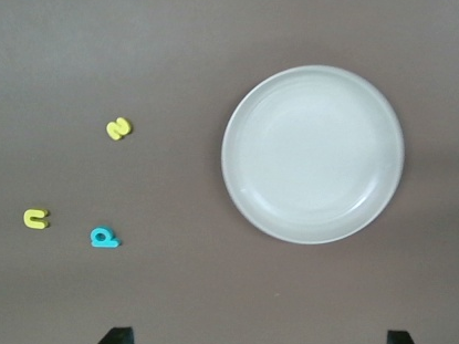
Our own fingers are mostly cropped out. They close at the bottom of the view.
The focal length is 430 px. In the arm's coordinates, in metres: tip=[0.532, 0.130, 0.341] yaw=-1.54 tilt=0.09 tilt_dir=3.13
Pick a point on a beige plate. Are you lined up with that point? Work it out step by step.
Beige plate: pixel (313, 155)
Going straight down, the gripper lands at: (281, 175)
Error right in the picture ≈ 0.037 m
Error up in the picture ≈ 0.023 m
Picture right, in the arm's axes = (cos(yaw), sin(yaw)) = (cos(-1.54), sin(-1.54)) = (0.031, -1.000)
Picture up, in the arm's axes = (-sin(yaw), cos(yaw)) = (1.000, 0.031)
Move = error right · picture right + error up · picture up = 0.037 · (0.031, -1.000) + 0.023 · (1.000, 0.031) = (0.024, -0.036) m
New position = tip + move = (0.532, 0.130) + (0.024, -0.036) = (0.556, 0.094) m
Distance to move = √(0.024² + (-0.036)²) = 0.043 m
Lined up (within 0.02 m)? 0.043 ≥ 0.02, so no
